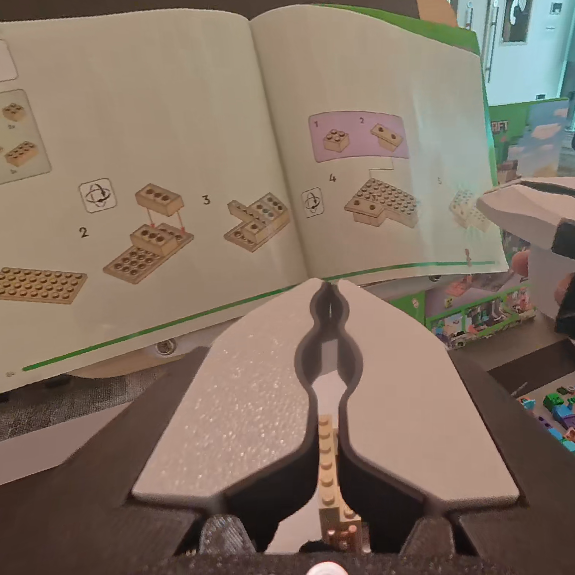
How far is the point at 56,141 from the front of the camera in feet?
0.771

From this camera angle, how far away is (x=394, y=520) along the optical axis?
0.213 ft

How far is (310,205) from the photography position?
10.25 inches

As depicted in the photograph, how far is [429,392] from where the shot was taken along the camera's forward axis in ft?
0.259

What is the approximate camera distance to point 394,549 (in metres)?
0.212

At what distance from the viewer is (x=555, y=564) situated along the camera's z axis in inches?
1.92

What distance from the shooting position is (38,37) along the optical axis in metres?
0.238

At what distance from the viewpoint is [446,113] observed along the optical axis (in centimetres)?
29.4

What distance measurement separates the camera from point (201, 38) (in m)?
0.249

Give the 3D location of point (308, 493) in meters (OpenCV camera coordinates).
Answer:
(0.005, 0.040, 0.074)
